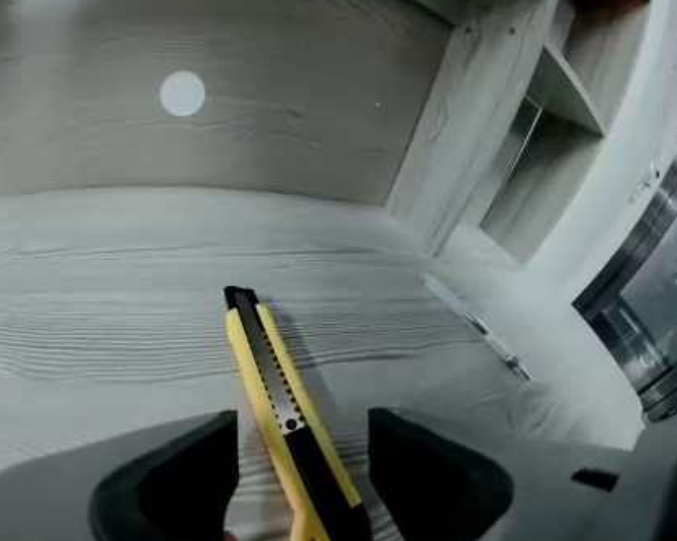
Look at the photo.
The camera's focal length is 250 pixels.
**Question:** Where in the image do you see a pen, and how far from the camera (in cm)? Answer in JSON.
**Answer:** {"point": [481, 326], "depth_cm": 22.7}

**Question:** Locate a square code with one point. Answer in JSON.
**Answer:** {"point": null}

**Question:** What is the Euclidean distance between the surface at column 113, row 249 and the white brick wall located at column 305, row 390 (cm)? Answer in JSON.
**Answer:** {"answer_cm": null}

**Question:** The surface at column 264, row 358: less than 5 cm from camera? Answer in JSON.
**Answer:** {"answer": false}

**Question:** Along the viewing direction, how far away is the surface at column 339, row 85 (cm)? Answer in JSON.
**Answer:** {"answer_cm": 26.3}

